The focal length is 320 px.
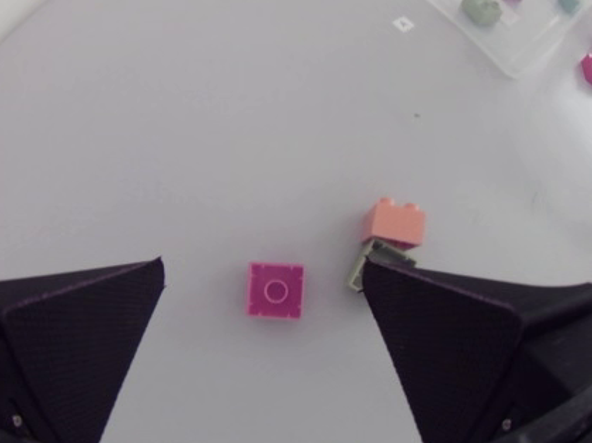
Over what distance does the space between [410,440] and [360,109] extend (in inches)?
9.55

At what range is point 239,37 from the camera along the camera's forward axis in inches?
9.29

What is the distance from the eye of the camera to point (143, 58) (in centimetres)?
23.5

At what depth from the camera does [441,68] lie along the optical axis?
0.748 feet

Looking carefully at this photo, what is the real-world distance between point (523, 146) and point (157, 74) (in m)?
0.32

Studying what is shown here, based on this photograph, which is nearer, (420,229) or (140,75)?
(420,229)

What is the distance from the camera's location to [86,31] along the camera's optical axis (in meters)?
0.25

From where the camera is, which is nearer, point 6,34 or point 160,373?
point 160,373

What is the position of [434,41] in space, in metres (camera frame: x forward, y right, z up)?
(0.234, 0.128, 0.154)

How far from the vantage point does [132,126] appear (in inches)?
8.71

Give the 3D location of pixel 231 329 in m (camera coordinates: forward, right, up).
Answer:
(0.193, -0.040, -0.070)

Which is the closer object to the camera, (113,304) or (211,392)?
(113,304)

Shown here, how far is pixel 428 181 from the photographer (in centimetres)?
21.0

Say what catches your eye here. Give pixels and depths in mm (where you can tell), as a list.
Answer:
- red brick (276, 291): 178 mm
- orange brick (396, 222): 173 mm
- lime brick (376, 254)

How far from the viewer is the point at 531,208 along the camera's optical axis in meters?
0.20

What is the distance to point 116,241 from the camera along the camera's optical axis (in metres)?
0.20

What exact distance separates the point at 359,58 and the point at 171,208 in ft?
0.61

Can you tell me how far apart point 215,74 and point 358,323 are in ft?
0.69
